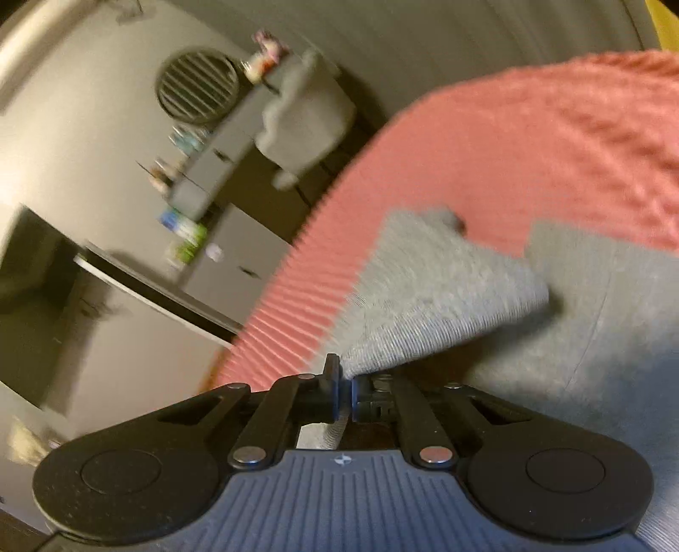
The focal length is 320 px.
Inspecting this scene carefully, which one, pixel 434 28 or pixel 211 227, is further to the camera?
pixel 211 227

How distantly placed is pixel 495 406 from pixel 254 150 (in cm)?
136.8

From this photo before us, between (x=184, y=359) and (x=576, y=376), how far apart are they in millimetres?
1875

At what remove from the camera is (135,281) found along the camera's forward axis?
1189 mm

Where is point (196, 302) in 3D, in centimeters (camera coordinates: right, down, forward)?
(-71.0, 5.9, 140.2)

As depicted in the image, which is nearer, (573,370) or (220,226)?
(573,370)

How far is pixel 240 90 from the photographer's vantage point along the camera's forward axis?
4.488 ft

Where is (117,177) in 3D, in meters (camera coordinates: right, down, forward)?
(-1.118, -0.556, 1.190)

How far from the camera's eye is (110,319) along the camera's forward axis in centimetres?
137.0

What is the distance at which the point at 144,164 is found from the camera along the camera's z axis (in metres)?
1.244

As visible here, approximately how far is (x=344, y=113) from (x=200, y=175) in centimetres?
62.4

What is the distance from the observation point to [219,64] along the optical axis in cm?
127.3

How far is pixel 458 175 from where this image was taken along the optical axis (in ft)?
0.982

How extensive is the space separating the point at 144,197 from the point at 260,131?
0.674 meters

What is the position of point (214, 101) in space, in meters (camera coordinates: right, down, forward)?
(-0.668, -0.971, 1.317)

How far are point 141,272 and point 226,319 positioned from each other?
1.715 feet

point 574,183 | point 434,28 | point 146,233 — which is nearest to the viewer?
point 574,183

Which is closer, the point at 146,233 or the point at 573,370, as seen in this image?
the point at 573,370

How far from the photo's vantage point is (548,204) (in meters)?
0.196

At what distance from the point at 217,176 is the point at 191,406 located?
1266mm

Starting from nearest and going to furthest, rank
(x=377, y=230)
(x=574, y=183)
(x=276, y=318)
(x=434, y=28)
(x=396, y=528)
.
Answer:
(x=396, y=528) → (x=574, y=183) → (x=377, y=230) → (x=276, y=318) → (x=434, y=28)

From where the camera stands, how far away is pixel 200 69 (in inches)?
48.43

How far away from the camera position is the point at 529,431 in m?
0.058
